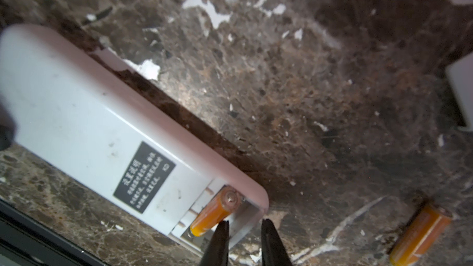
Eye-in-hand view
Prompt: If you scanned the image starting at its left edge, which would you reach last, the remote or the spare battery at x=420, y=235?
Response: the spare battery

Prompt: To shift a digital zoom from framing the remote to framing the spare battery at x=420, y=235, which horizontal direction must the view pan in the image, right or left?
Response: right

